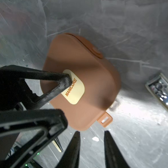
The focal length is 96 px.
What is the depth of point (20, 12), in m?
0.172
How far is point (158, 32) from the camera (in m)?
0.092
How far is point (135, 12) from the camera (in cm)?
9.6
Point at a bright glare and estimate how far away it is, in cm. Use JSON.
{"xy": [133, 111], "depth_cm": 12.3}
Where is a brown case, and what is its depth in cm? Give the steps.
Position in the image: (85, 69)
Endpoints: (49, 46), (112, 120)
Size in the image = √((112 − 49)² + (120 − 46)²) = 97 px
Actual size ≈ 12.0 cm
Depth = focal length × actual size ÷ size in the image = 96 × 12.0 ÷ 97 = 11.9 cm
